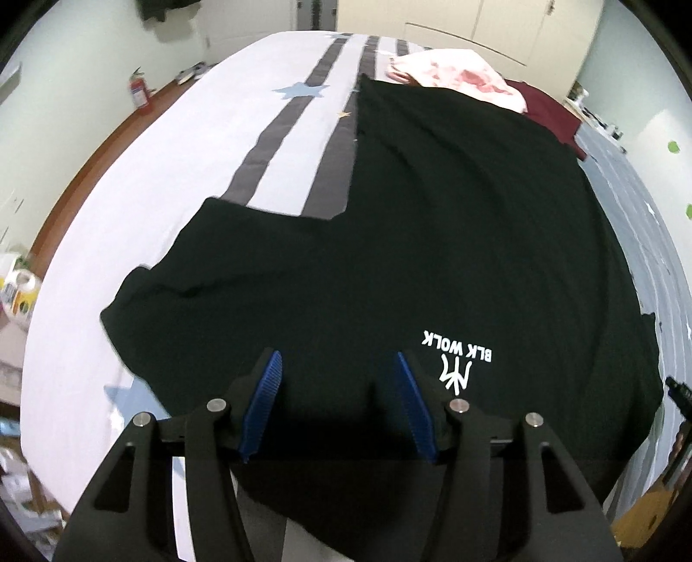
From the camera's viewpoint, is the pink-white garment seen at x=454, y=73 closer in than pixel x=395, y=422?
no

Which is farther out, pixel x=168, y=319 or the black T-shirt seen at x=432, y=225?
The more distant is the black T-shirt seen at x=432, y=225.

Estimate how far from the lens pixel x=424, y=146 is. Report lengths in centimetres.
Roughly 30.0 centimetres from the viewpoint.

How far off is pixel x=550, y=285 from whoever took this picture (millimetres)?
It's about 226 millimetres away.

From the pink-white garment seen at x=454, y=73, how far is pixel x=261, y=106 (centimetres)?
My estimate is 40.1 centimetres.

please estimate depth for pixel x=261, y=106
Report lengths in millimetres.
It's 358 millimetres away.

